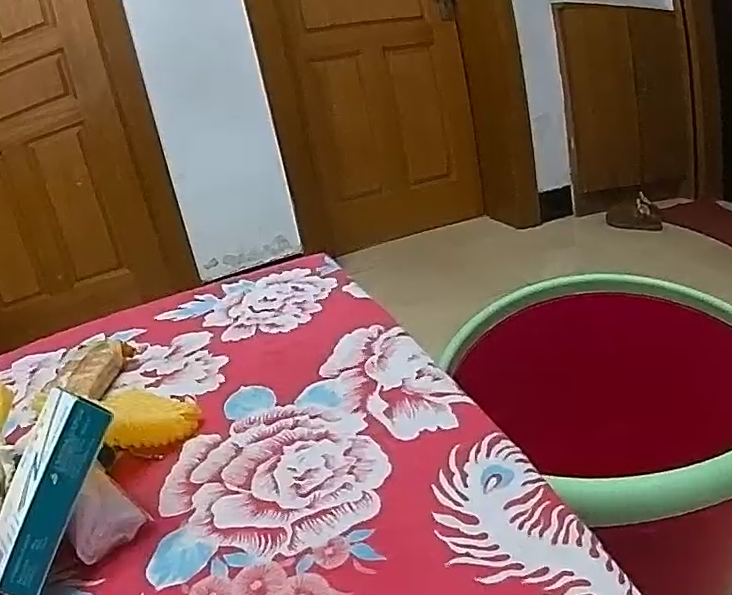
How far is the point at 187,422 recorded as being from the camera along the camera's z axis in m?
0.323

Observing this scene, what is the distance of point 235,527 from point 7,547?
10.0 centimetres

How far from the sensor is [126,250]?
2.049m

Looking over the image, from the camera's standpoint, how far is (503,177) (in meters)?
2.425

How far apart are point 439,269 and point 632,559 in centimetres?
182.9

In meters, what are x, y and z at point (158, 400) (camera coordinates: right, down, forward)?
(-0.121, 0.058, 0.340)

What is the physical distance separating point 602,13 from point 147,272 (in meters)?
2.055

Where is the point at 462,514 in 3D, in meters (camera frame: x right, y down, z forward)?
(0.041, 0.086, 0.237)

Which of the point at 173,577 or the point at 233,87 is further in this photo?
the point at 233,87

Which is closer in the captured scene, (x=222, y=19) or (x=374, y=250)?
(x=222, y=19)

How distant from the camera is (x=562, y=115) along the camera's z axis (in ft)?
7.638

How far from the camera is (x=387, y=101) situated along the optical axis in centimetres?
229.8

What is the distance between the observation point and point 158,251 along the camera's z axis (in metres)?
2.065

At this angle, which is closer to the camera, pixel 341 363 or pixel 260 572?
pixel 260 572

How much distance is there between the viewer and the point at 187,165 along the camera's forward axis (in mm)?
1854

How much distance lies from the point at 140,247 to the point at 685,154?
7.826ft

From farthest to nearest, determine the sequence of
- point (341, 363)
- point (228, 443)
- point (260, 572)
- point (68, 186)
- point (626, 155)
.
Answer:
point (626, 155), point (68, 186), point (341, 363), point (228, 443), point (260, 572)

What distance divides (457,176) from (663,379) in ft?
7.104

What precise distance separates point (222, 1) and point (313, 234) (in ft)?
2.789

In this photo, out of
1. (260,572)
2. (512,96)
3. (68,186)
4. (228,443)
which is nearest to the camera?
(260,572)

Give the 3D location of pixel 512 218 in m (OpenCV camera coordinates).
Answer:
(0.595, -0.335, 2.451)

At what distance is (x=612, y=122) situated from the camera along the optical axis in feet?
7.827

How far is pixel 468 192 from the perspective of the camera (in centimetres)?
255.6
